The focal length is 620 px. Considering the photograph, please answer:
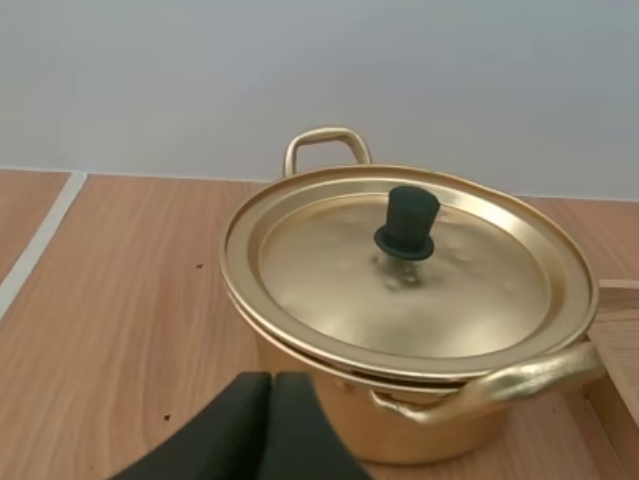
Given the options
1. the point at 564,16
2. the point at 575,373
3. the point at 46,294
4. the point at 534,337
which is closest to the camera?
the point at 575,373

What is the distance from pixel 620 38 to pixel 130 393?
1.303 feet

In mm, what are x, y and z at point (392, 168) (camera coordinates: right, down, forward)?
(41, -41, 349)

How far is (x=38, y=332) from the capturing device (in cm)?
32.5

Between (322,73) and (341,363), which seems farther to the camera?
(322,73)

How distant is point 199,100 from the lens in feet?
1.466

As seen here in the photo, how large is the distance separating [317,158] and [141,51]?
0.483 feet

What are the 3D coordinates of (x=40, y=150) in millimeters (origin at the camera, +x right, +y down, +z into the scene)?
(-209, -67, 466)

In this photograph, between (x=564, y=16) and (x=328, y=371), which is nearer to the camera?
(x=328, y=371)

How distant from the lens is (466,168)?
483 mm

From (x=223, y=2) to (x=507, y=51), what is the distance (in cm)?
20.0

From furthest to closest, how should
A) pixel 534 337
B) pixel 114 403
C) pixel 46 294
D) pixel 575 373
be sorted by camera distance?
pixel 46 294 → pixel 114 403 → pixel 534 337 → pixel 575 373

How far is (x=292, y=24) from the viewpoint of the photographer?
0.419 m

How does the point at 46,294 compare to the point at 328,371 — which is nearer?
the point at 328,371

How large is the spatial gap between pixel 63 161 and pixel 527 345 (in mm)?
377

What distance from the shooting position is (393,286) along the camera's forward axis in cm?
25.4

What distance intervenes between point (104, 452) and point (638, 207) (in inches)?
17.16

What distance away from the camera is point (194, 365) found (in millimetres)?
312

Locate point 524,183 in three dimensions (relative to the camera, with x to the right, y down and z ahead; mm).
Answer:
(166, -45, 491)

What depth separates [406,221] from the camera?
26.5 centimetres

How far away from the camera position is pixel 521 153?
0.476 metres

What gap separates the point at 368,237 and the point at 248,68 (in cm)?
20.7

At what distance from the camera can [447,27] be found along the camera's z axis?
42.2 cm
